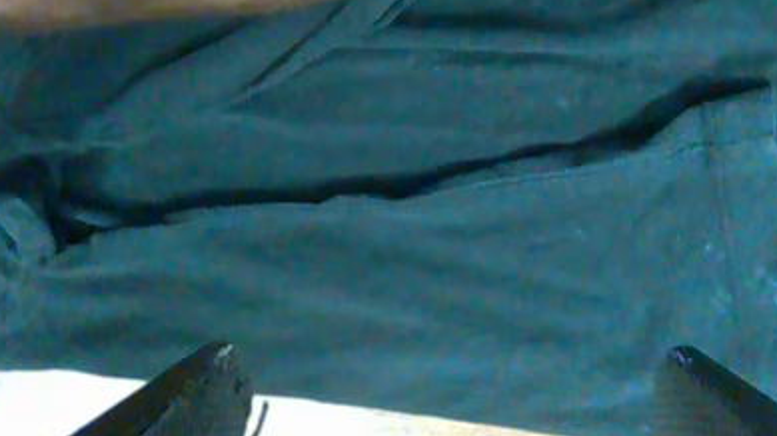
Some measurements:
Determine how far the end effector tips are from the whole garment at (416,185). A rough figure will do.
approx 201mm

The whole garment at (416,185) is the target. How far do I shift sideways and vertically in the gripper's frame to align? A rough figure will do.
left 15mm, down 70mm

